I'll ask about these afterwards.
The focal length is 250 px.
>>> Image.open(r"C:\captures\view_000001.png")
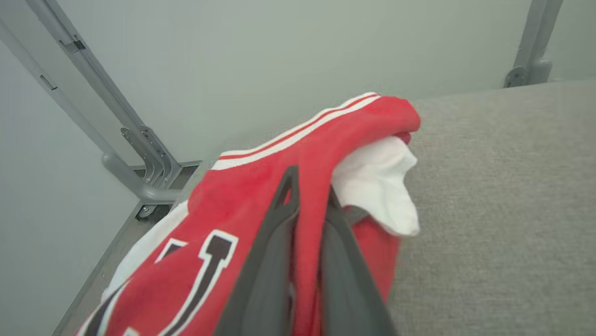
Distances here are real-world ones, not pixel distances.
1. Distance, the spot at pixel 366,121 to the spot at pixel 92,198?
They're about 72.0 centimetres apart.
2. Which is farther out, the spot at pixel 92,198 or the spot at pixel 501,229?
The spot at pixel 92,198.
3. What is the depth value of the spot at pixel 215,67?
I'd estimate 57.0 centimetres.
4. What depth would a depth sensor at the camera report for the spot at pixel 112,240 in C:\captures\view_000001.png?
The depth is 63.2 centimetres.
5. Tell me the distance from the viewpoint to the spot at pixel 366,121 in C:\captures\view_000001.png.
Estimated at 11.6 centimetres.
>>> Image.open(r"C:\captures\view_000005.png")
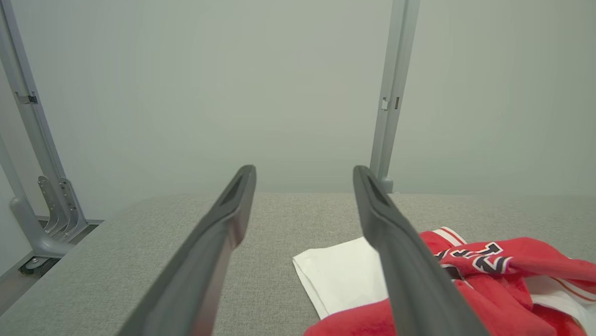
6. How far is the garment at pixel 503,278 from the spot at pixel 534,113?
About 76.9 centimetres apart.
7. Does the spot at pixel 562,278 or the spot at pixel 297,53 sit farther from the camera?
Looks like the spot at pixel 297,53.
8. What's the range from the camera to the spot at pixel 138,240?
Roughly 34.2 centimetres from the viewpoint.
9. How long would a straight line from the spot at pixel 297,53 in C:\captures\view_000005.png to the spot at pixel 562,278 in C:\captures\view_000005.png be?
approx 61.4 centimetres
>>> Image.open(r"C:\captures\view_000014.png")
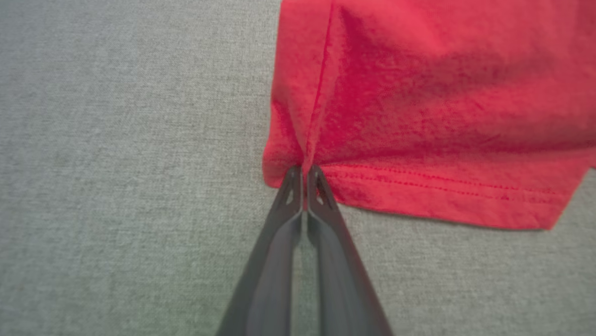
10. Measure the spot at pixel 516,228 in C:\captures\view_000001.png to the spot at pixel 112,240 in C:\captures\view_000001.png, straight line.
Around 80.1 centimetres.
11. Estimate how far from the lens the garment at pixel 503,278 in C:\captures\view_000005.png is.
Depth: 20.1 centimetres.
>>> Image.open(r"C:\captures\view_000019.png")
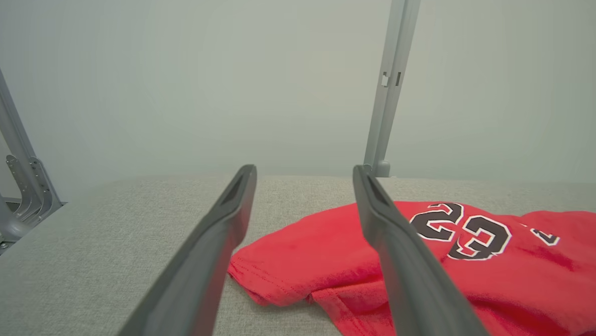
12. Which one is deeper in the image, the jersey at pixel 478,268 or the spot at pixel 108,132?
Probably the spot at pixel 108,132.
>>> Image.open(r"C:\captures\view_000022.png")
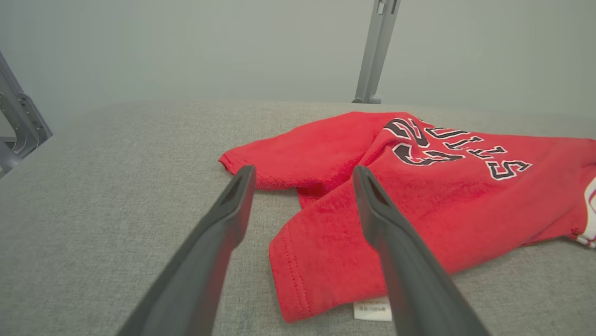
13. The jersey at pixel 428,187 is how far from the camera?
Depth: 19.7 centimetres.
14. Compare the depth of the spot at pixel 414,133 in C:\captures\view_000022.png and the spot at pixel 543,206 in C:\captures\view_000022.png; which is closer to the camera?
That would be the spot at pixel 543,206 in C:\captures\view_000022.png.
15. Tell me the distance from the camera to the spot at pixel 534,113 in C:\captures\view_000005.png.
About 69.8 centimetres.
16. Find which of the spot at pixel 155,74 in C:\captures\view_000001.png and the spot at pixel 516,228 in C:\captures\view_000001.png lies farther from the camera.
The spot at pixel 155,74 in C:\captures\view_000001.png lies farther out.
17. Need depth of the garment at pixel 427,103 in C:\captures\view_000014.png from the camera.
It's 9.2 centimetres away.
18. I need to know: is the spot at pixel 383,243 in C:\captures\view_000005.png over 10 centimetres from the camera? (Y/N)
N
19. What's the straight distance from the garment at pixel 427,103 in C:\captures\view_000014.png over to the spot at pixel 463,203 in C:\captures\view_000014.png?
roughly 5.1 centimetres
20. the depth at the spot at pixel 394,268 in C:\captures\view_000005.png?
Depth: 7.1 centimetres.
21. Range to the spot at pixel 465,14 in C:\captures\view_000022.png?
60.1 centimetres.
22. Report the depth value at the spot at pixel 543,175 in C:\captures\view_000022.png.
Looks like 21.7 centimetres.
